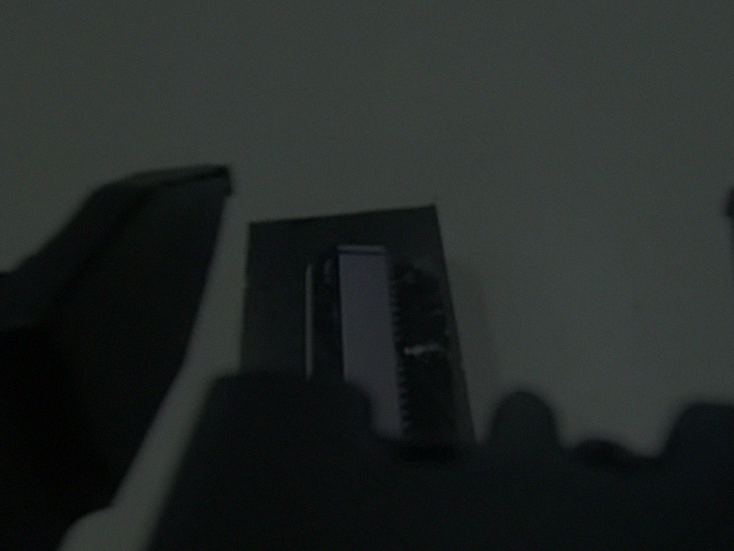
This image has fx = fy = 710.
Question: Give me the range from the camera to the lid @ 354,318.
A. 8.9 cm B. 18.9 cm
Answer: B.

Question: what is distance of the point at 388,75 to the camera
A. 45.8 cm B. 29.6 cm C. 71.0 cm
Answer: B.

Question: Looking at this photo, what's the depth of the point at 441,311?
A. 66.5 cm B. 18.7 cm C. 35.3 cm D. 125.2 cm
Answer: B.

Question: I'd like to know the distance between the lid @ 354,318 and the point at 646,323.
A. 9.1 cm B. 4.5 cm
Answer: A.

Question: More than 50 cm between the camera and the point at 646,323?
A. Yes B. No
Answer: B.

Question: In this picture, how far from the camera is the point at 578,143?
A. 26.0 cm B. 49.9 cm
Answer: A.

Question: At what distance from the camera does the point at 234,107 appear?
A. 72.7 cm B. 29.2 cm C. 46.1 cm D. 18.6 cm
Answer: B.

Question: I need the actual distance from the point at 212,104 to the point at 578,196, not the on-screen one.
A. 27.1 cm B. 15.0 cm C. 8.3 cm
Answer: B.

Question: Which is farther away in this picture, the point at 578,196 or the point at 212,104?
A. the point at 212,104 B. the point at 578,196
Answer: A.

